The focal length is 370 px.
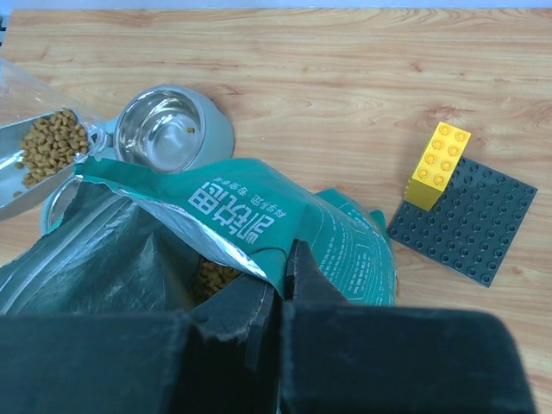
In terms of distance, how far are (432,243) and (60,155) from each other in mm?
393

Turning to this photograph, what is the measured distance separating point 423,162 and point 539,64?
9.64 inches

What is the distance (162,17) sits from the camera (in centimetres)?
59.6

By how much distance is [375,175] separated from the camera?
46.4cm

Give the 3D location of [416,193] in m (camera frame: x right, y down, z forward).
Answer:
(0.151, -0.014, 0.389)

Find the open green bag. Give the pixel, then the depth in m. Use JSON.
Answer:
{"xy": [237, 207], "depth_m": 0.130}

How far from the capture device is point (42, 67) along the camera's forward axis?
2.111 feet

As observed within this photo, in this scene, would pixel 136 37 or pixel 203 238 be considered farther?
pixel 136 37

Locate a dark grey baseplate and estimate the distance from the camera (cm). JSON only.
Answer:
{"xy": [467, 220], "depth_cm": 41.7}

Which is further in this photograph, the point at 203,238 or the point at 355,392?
the point at 203,238

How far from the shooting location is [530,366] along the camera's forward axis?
0.38 meters

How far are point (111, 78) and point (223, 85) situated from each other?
195 millimetres

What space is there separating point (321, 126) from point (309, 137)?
2.2cm

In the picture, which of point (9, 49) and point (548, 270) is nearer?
point (548, 270)

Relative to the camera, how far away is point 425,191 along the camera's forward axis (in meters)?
0.37

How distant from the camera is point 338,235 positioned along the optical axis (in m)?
0.16

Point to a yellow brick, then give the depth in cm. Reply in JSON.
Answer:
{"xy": [438, 163], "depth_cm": 34.3}

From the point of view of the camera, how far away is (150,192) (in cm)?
12.8

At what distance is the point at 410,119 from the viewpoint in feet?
1.53

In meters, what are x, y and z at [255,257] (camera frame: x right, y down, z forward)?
(-0.006, 0.015, 0.113)
